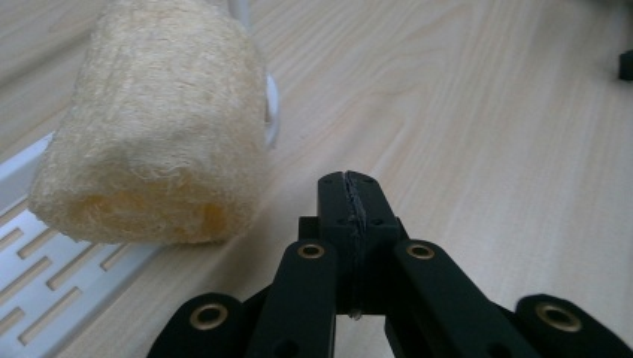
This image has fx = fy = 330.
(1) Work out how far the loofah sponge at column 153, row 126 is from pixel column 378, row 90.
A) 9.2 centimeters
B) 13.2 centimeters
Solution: B
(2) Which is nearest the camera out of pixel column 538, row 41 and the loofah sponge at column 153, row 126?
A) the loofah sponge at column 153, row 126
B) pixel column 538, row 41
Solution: A
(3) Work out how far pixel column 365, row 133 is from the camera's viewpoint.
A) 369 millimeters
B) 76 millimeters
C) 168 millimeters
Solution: C
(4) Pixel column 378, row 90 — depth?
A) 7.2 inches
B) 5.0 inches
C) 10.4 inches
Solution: A
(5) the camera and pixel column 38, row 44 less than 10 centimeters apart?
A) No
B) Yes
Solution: A
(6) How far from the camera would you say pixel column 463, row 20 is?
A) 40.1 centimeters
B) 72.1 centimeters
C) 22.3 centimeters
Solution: C
